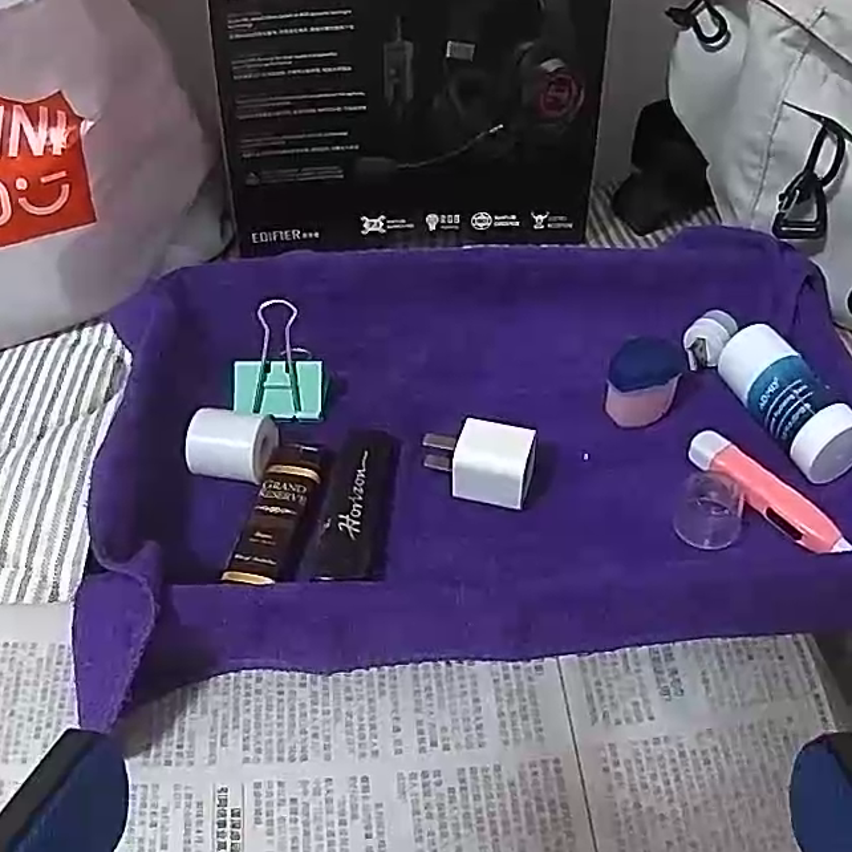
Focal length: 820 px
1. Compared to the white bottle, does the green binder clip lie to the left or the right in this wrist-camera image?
left
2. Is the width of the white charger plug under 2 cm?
No
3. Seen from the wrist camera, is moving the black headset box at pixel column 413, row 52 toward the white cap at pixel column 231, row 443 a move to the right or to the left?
left
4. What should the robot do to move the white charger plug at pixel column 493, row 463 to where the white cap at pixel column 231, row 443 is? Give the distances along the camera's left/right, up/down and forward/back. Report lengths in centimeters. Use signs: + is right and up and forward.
[-10.4, 0.9, 0.6]
